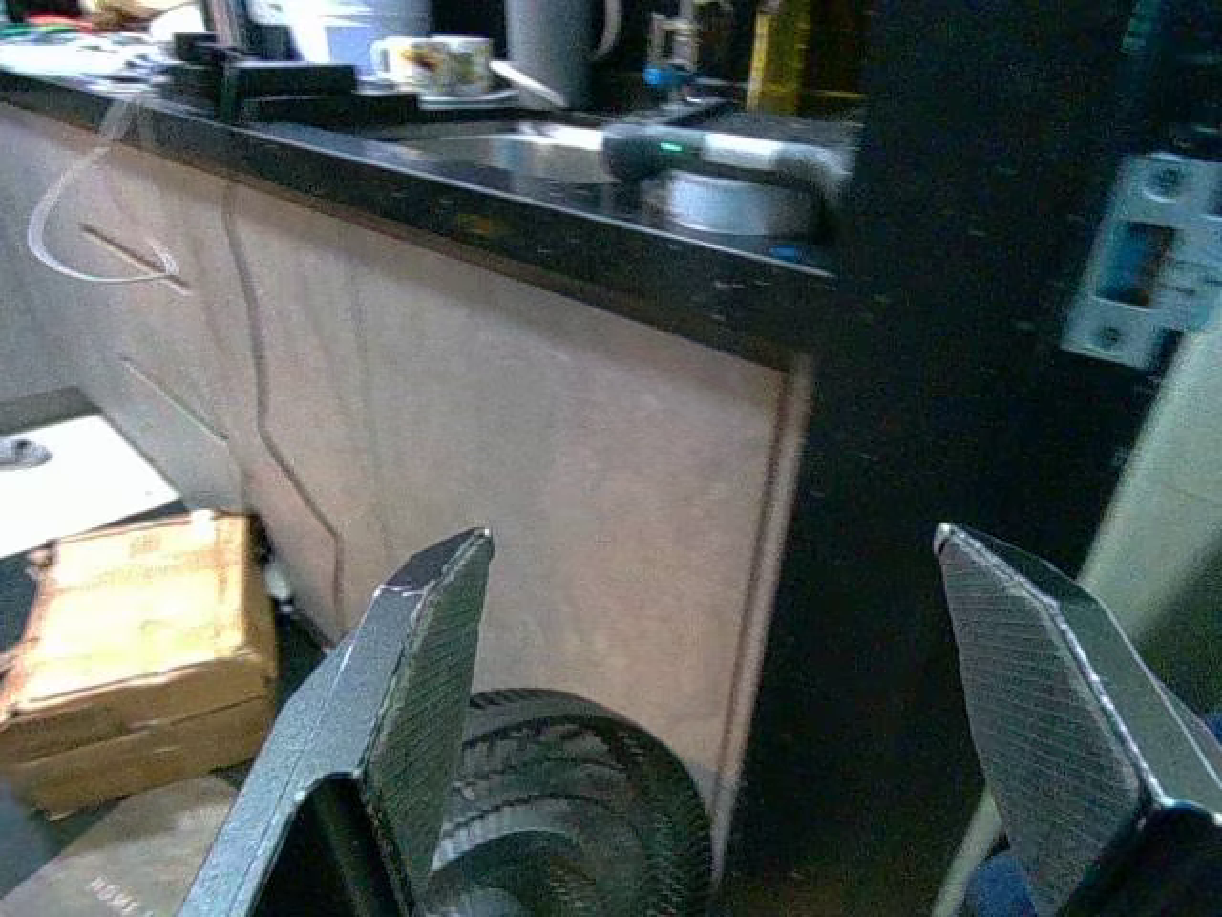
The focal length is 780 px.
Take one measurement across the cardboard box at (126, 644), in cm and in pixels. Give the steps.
True size ≈ 36.9 cm
Edge pixels: (102, 529), (157, 785)
Size in pixels = √((157 − 102)² + (785 − 529)²) = 262 px
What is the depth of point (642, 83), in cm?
93.1
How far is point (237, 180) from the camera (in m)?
0.883
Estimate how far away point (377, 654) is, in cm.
7.9
